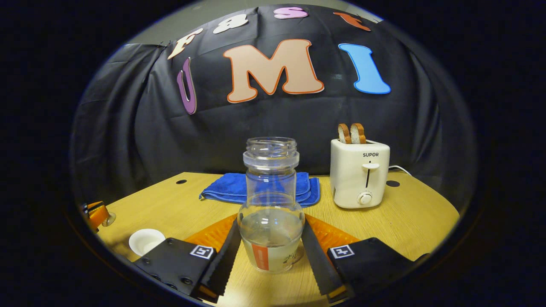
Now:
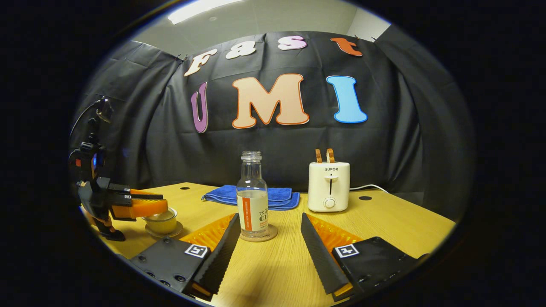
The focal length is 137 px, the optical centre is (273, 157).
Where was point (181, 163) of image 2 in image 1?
[175, 151]
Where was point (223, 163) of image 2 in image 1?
[221, 146]
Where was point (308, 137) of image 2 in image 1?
[324, 108]
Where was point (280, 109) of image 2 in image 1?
[286, 76]
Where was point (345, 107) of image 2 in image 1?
[365, 76]
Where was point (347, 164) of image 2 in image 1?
[386, 147]
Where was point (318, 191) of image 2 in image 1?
[351, 183]
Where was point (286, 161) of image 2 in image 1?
[299, 139]
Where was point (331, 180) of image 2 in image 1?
[369, 169]
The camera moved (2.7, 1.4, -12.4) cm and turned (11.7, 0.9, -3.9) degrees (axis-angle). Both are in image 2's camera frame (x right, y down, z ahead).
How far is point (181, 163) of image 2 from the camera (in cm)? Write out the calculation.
In image 1: (175, 151)
Lens distortion: too large to triangulate
Estimated depth ~ 76.7 cm
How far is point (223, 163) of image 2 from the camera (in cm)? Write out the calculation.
In image 1: (221, 146)
Lens distortion: small
Corrected for the turn = (221, 146) rotated by (-11.7, -0.9, 3.9) degrees = (218, 170)
Parallax in y = 170 - 163 = 7 px, too small to triangulate
Estimated depth ~ 69.3 cm
